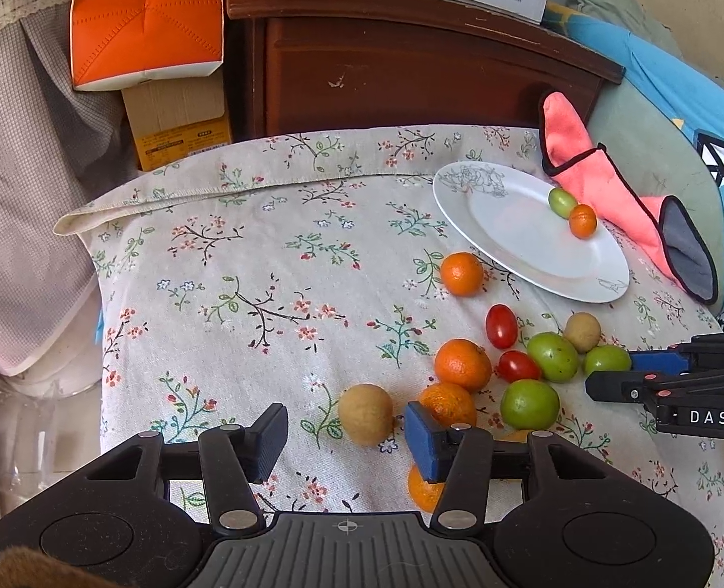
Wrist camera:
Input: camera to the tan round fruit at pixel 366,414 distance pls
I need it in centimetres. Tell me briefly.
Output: That's 16 cm.
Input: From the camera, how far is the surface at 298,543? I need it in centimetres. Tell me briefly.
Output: The camera is 5 cm from the surface at 298,543.
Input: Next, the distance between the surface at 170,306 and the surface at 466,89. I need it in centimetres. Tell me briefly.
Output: Around 35 cm, point to point.
